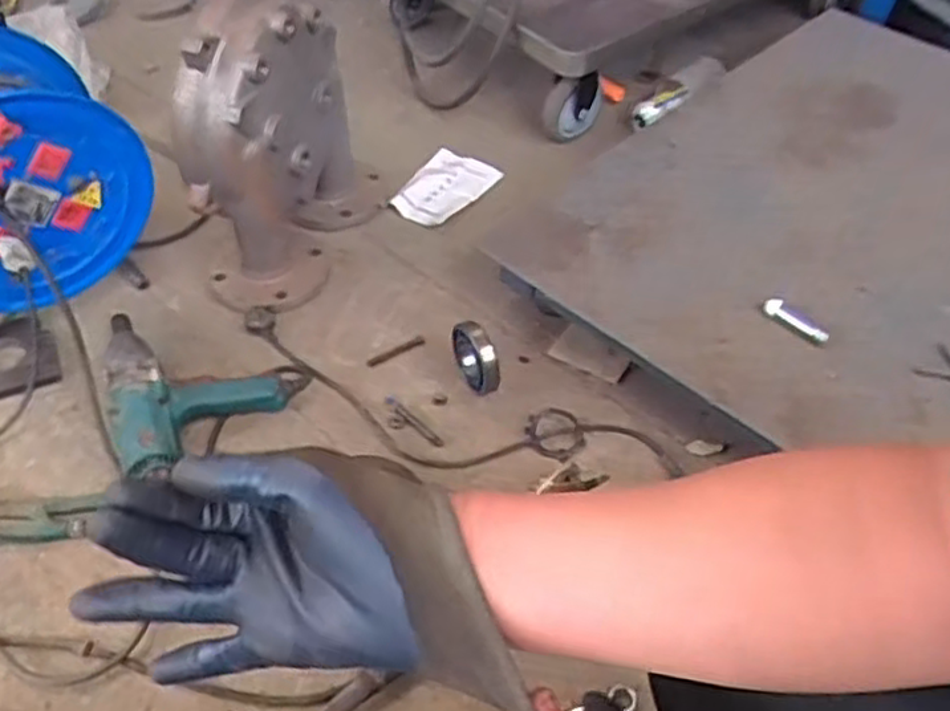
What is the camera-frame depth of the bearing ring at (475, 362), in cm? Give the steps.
Edges: (462, 322), (491, 393)
Actual size across the view ≈ 10.1 cm
Apparent size = √((491 - 462)² + (393 - 322)²) = 77 px
Focal length ≈ 850 px
Distance = focal length × actual size / apparent size = 850 × 10.1 / 77 = 111.5 cm
